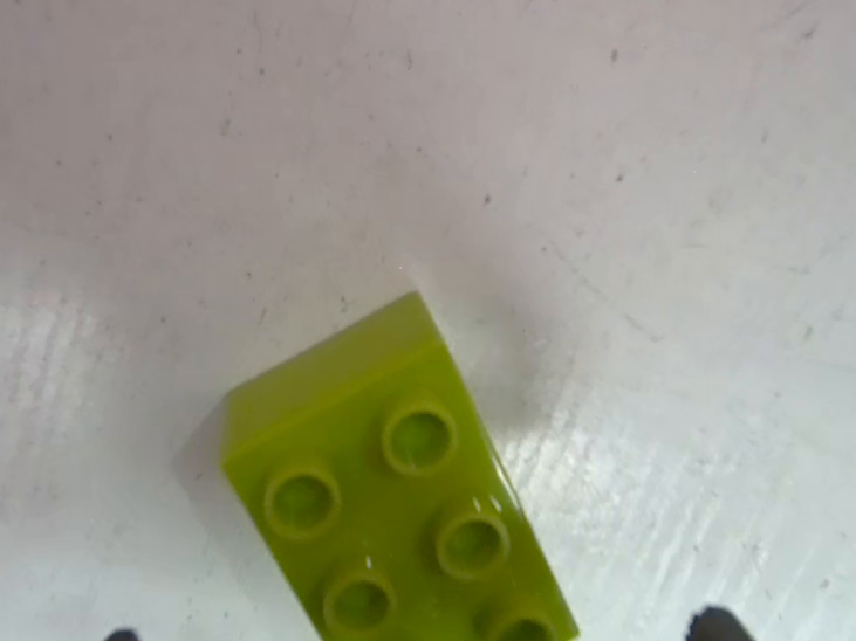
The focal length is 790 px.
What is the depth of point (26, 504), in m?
0.116
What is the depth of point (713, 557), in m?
0.133
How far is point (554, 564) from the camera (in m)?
0.130
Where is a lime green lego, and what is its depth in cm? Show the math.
Pixel: (398, 518)
Opposite edges: (288, 584), (500, 467)
Apparent size = sqrt((500 - 288)**2 + (584 - 467)**2) = 242 px
Physical size ~ 3.1 cm
Depth = focal length * physical size / apparent size = 790 * 3.1 / 242 = 10.1 cm
